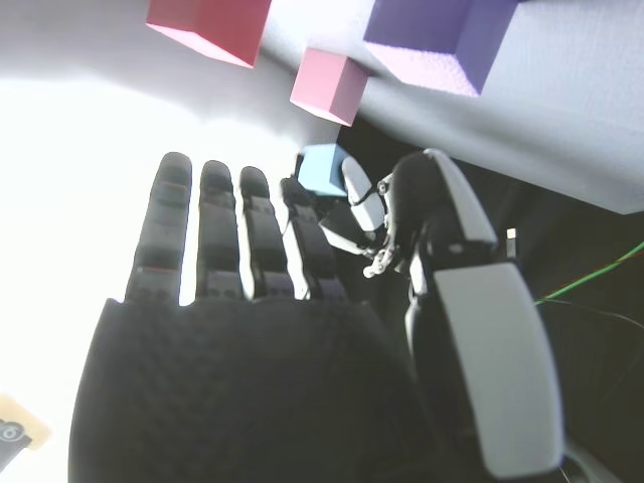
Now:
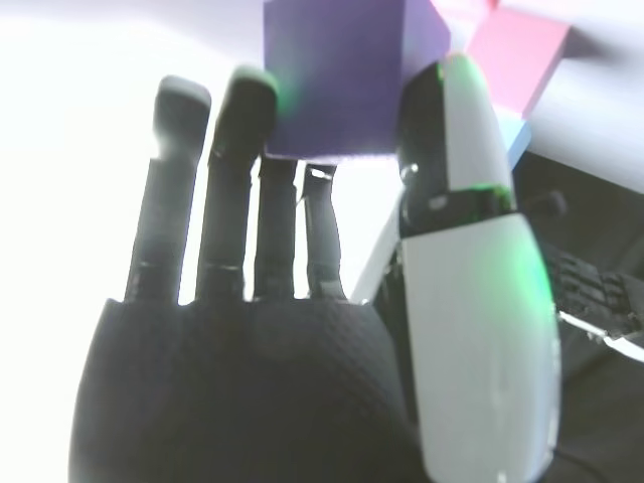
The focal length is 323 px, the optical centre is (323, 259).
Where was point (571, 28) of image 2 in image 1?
[351, 60]
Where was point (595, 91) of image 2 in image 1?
[395, 94]
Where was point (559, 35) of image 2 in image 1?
[342, 65]
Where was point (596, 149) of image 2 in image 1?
[437, 136]
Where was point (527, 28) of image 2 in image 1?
[325, 62]
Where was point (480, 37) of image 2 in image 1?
[302, 68]
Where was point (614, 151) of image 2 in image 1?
[445, 135]
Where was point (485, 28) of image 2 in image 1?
[304, 63]
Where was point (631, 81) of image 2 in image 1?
[401, 87]
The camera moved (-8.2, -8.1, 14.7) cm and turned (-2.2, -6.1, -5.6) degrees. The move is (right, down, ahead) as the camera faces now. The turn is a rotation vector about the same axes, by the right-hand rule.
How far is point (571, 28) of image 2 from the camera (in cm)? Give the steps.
Match in image 1: (351, 60)
Lens distortion: too large to triangulate
Depth by eye ≈ 21.7 cm
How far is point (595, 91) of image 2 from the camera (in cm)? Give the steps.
Match in image 1: (395, 94)
Lens distortion: too large to triangulate
Depth by eye ≈ 28.5 cm
